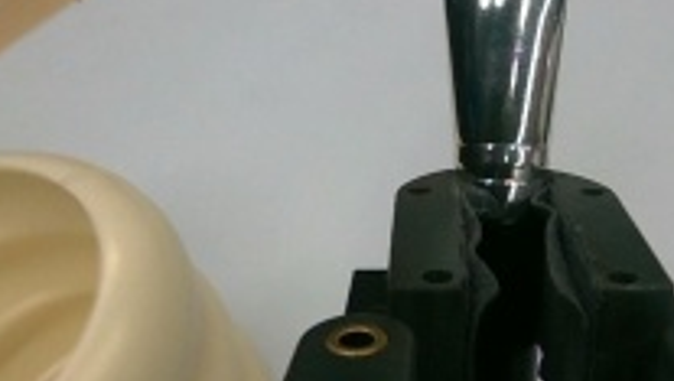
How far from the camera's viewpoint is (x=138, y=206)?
0.576ft

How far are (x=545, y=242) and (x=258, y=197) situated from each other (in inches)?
8.44

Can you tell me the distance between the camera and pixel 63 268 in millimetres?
223

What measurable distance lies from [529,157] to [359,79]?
0.795 feet

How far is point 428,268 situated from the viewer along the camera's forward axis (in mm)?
77

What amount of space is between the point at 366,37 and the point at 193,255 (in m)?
0.135

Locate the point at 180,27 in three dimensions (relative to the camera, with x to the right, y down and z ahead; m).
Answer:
(-0.074, -0.079, 0.373)

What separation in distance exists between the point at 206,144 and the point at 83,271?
10.6 cm

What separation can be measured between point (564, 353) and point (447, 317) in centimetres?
1.8

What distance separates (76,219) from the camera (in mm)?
194

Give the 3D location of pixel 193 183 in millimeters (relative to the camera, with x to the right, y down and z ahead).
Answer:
(-57, -2, 306)

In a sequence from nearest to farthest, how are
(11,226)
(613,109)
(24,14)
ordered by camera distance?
(11,226) < (613,109) < (24,14)

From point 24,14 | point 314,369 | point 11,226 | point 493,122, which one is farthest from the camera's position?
point 24,14

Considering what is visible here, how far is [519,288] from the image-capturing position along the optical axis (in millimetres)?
92

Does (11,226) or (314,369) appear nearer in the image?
(314,369)

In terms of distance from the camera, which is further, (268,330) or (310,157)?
(310,157)

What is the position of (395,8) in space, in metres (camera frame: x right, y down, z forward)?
(0.030, -0.089, 0.356)

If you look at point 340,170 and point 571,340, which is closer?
point 571,340

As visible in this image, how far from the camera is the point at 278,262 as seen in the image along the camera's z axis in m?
0.273

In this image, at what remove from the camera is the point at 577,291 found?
7.9 centimetres

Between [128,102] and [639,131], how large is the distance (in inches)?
8.93

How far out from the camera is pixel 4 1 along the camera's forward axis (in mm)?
446

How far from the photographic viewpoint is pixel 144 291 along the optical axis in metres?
0.158
